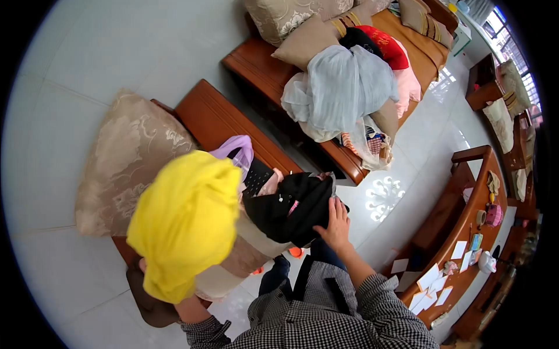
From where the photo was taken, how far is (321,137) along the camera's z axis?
1.792 ft

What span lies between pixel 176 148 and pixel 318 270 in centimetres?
66.2

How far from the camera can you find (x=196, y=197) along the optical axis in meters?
0.279

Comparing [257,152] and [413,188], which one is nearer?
[257,152]

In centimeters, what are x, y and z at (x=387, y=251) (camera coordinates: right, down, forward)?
(85.0, 62.6, 103.9)

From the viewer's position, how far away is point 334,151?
57.3 cm

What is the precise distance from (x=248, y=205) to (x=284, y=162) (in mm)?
183

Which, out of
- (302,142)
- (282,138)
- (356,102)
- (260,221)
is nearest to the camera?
(356,102)

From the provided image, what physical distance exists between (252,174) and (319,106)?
305mm

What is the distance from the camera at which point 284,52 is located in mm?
472

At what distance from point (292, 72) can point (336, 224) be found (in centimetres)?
61.8

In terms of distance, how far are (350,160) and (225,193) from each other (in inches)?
16.42

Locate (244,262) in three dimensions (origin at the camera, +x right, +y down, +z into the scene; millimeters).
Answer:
(-142, 454, 772)

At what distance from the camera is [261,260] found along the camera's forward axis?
0.780 meters

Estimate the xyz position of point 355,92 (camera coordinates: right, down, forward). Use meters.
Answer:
(0.244, -0.225, 0.459)

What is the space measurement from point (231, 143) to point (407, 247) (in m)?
1.369

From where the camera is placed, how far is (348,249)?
1.318ft

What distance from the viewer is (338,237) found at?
432mm

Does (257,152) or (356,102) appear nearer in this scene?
(356,102)

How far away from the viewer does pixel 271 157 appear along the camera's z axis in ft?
1.941

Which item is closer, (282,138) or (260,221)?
(260,221)

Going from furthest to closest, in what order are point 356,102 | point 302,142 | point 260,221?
point 302,142
point 260,221
point 356,102

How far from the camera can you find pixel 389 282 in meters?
0.280
